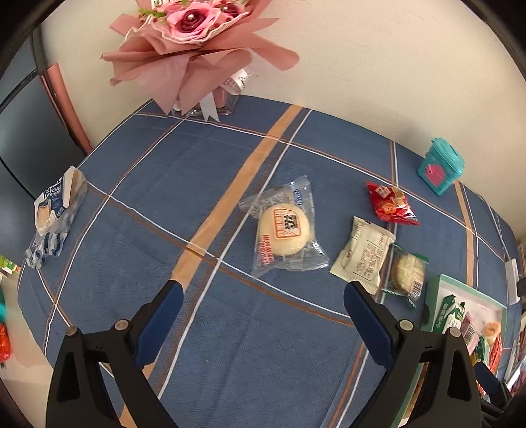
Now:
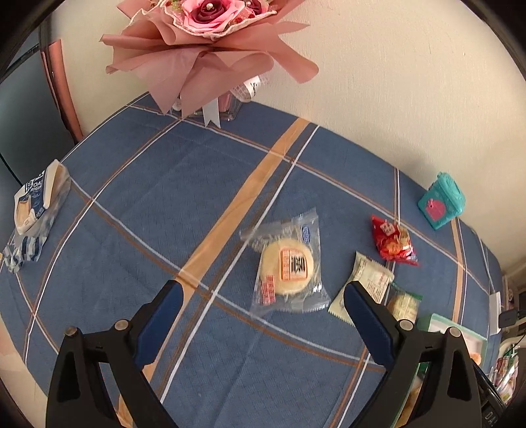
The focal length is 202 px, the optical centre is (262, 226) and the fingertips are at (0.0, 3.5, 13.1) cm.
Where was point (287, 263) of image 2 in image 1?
[281, 221]
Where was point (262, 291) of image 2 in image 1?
[261, 252]
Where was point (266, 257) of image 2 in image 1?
[262, 221]
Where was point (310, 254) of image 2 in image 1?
[302, 213]
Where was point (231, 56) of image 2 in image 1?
[215, 56]
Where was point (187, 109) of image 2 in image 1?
[185, 107]
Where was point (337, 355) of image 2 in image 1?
[342, 318]
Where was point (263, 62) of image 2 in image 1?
[244, 57]
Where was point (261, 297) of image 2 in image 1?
[261, 258]
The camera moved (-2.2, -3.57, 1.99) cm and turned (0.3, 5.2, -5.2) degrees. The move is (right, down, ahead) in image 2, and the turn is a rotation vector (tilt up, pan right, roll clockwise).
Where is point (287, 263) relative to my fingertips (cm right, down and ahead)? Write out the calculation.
Same point in image 1: (281, 221)
Lens distortion: small
With the camera's turn undone = (281, 221) rotated by (-0.3, -5.2, 5.2) degrees = (263, 223)
Parallax in y = 223 - 263 = -40 px
Pixels from centre = 223 - 226 = -3 px
Depth = (focal length * move down - pixels from centre * move ahead) / parallax = (202 * (-3.57) - (-3) * 1.99) / (-40) = (-721.14 - (-5.97)) / (-40) = -715.17 / (-40) = 17.9 cm
Right of the camera = (x - centre x) * depth / focal length = (287 - 262) * 17.9 / 202 = 2.2 cm
Down from the camera = (y - centre y) * depth / focal length = (263 - 226) * 17.9 / 202 = 3.3 cm
From the fingertips = (right, down, depth) - fingertips = (2.2, 3.3, 17.9) - (0.0, 3.5, 13.1) = (2.2, -0.2, 4.8) cm
Between the fingers? no
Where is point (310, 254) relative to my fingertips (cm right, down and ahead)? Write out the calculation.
Same point in image 1: (302, 213)
Lens distortion: small
With the camera's turn undone = (302, 213) rotated by (-0.3, -5.2, 5.2) degrees = (284, 217)
Parallax in y = 217 - 254 = -37 px
Pixels from centre = 217 - 226 = -9 px
Depth = (focal length * move down - pixels from centre * move ahead) / parallax = (202 * (-3.57) - (-9) * 1.99) / (-37) = (-721.14 - (-17.91)) / (-37) = -703.23 / (-37) = 19.0 cm
Right of the camera = (x - centre x) * depth / focal length = (310 - 262) * 19.0 / 202 = 4.5 cm
Down from the camera = (y - centre y) * depth / focal length = (254 - 226) * 19.0 / 202 = 2.6 cm
From the fingertips = (right, down, depth) - fingertips = (4.5, 2.6, 19.0) - (0.0, 3.5, 13.1) = (4.5, -0.9, 5.9) cm
Between the fingers? no
